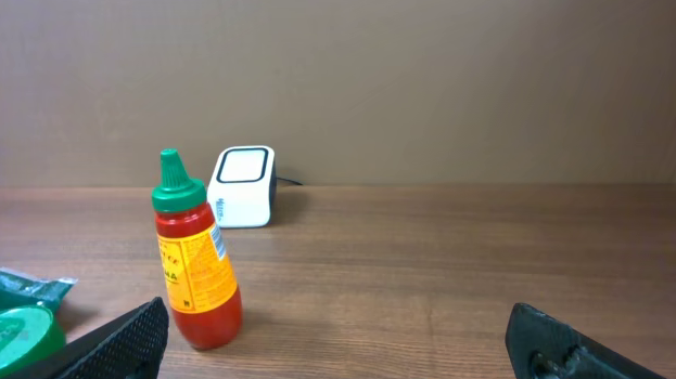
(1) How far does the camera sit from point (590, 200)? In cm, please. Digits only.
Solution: 55.4
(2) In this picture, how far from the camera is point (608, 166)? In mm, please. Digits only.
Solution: 595
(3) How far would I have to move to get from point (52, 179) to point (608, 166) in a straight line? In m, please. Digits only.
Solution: 1.034
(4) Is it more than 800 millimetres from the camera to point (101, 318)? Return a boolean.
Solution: False
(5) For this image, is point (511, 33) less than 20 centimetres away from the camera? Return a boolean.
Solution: False
